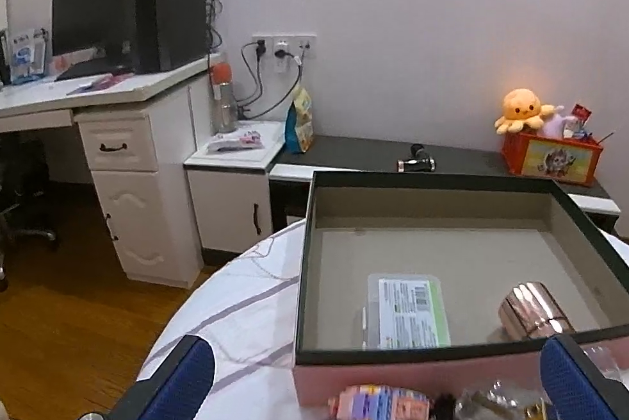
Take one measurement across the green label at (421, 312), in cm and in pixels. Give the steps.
Actual span ≈ 4.7 cm
Edges: (379, 313), (444, 312)
Apparent span = √((444 - 379)² + (313 - 312)²) = 65 px
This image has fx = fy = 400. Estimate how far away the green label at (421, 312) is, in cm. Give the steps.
Depth = focal length · actual span / apparent span = 400 · 4.7 / 65 = 28.9 cm
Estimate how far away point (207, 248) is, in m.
1.38
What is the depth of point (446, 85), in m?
1.37
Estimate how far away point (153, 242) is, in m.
1.20
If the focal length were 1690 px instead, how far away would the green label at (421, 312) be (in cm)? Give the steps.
Depth = focal length · actual span / apparent span = 1690 · 4.7 / 65 = 122.2 cm
